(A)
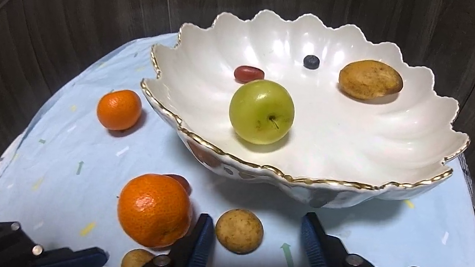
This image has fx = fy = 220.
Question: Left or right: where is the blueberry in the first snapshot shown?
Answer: Right.

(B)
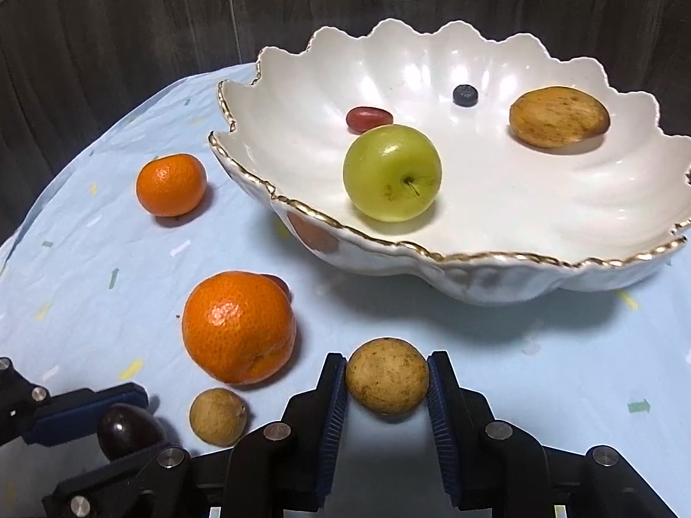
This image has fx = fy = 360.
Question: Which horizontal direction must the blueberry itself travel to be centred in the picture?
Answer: Left.

